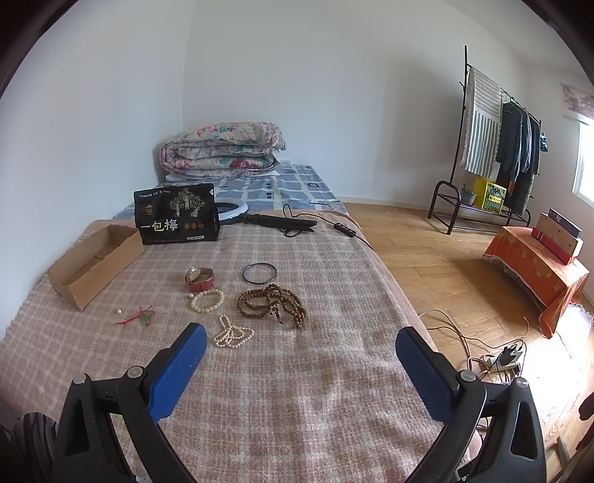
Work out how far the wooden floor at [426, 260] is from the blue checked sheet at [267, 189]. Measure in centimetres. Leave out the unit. 97.6
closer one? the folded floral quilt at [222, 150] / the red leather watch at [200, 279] red leather watch
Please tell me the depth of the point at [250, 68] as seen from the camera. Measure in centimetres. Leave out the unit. 122.7
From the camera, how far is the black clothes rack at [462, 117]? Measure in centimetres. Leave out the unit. 122.4
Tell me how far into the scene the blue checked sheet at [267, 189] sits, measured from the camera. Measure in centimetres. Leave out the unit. 105.0
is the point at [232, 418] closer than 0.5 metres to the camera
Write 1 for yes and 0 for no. 1
